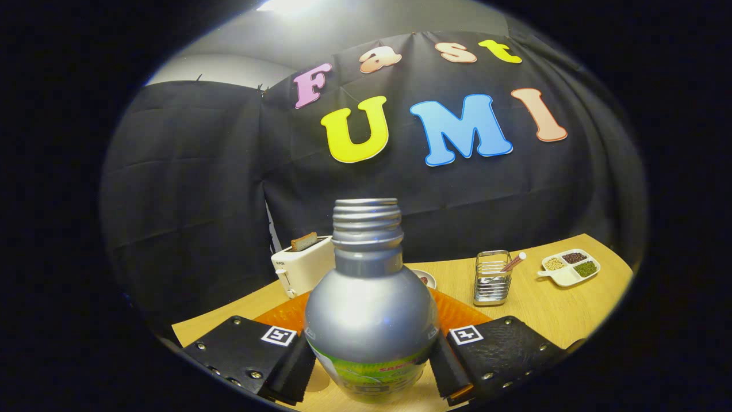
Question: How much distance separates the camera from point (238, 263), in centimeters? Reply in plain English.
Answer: Estimated at 81.9 cm.

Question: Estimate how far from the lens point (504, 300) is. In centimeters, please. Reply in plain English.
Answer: I'd say 24.3 cm.

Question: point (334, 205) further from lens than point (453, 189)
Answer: yes

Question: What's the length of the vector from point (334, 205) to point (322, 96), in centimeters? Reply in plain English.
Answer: It comes to 64.5 cm.

